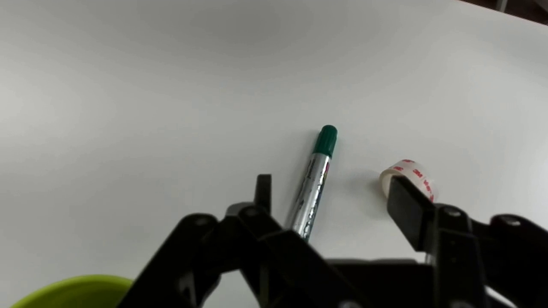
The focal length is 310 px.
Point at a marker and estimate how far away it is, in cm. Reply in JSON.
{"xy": [305, 197], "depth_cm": 25.9}
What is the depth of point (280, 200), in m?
0.260
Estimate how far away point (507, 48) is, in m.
0.394
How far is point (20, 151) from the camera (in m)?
0.245
